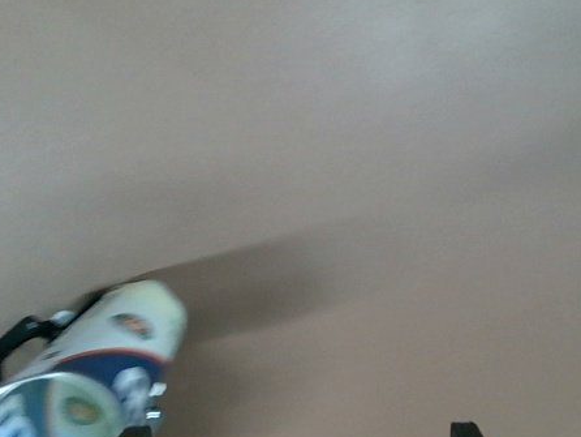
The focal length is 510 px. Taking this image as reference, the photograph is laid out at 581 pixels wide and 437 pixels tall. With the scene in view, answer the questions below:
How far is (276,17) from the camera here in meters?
0.422

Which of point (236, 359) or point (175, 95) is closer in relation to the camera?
point (175, 95)

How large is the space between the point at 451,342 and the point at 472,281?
66 millimetres

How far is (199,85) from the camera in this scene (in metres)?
0.429

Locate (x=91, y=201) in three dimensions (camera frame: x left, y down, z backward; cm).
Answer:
(16.7, -1.4, -44.5)

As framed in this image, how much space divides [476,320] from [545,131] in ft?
0.629

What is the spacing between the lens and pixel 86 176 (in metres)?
0.440

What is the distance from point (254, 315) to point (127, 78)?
9.03 inches

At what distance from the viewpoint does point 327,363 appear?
19.10 inches

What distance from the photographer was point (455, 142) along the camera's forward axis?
0.447 meters

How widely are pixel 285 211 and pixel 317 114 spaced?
0.293 feet

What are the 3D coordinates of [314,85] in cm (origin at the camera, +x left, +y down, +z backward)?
(-2.1, -11.2, -43.3)

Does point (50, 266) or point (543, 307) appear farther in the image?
point (543, 307)

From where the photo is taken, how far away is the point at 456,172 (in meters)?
0.453

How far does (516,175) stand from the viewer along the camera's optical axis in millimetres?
456

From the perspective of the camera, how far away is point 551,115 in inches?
17.57

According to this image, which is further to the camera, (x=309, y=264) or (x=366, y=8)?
(x=309, y=264)

